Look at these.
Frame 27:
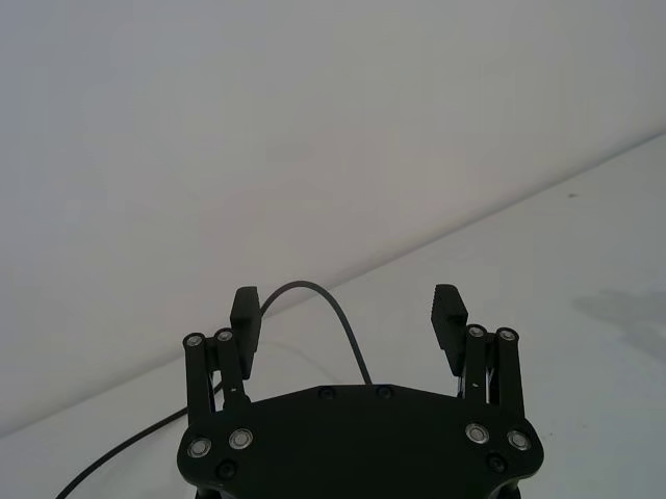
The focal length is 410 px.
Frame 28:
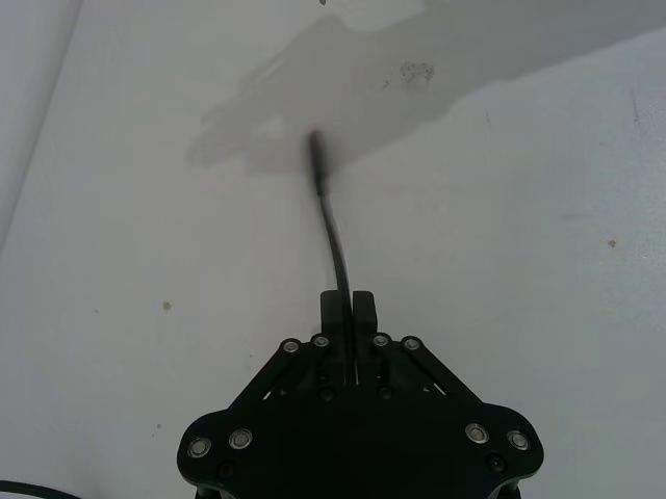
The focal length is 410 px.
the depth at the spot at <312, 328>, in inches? Depth: 7.6 inches.
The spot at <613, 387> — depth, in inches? Estimated at 5.8 inches.
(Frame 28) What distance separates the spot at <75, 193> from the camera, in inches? 11.4 inches.
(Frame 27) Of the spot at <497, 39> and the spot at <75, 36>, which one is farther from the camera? Probably the spot at <497, 39>.
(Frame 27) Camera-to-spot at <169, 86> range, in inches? Looks like 12.0 inches.
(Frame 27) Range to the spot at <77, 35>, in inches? That's 10.4 inches.
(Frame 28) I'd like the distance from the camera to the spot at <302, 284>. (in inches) 7.9 inches or so.
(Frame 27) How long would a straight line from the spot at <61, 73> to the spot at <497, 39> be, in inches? Looks like 16.7 inches.
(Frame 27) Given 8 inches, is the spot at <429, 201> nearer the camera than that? no
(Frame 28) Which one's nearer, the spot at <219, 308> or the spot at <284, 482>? That's the spot at <284, 482>.
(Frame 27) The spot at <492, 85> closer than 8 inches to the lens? no
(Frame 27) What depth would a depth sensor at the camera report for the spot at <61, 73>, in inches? I'd estimate 10.5 inches.
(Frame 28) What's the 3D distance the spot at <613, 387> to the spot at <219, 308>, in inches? Close to 7.0 inches.
